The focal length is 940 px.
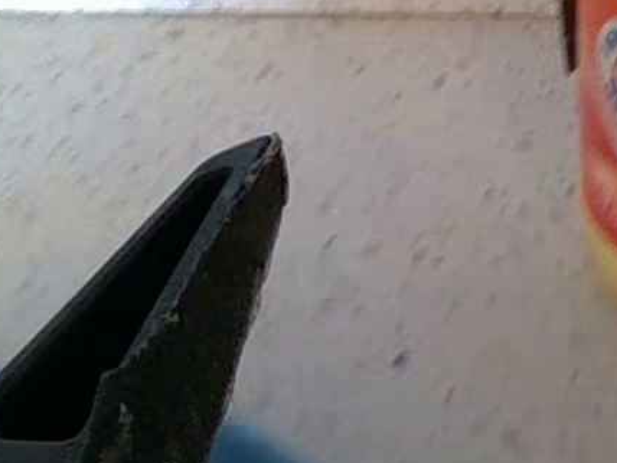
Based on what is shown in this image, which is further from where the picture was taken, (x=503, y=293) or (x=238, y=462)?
(x=503, y=293)

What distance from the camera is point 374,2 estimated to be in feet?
0.90

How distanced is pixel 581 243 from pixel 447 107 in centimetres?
5.8

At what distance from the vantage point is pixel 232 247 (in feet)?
0.38

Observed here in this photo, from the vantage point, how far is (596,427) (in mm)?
184

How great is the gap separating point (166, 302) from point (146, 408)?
1.2 centimetres

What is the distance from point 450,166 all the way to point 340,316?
5.0 cm

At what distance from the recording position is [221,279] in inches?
4.48

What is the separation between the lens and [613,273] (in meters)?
0.19

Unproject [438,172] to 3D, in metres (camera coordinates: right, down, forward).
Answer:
(0.033, -0.015, 0.236)

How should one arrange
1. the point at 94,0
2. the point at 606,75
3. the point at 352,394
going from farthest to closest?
1. the point at 94,0
2. the point at 352,394
3. the point at 606,75

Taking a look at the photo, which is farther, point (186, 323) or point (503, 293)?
point (503, 293)

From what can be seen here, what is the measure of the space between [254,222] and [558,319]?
0.332 feet

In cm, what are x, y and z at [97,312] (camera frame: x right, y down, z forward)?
(-2.0, 0.8, 10.2)

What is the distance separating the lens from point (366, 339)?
0.21 metres

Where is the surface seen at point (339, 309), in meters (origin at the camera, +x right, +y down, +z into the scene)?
(0.008, 0.018, 0.217)

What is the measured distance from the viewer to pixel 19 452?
0.09 meters

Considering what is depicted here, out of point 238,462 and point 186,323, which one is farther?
point 238,462

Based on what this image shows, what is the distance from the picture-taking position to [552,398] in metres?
0.19

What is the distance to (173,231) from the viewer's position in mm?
113

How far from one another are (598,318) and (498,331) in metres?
0.02

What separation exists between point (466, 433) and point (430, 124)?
0.09 meters

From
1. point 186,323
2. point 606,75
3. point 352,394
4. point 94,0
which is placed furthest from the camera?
point 94,0
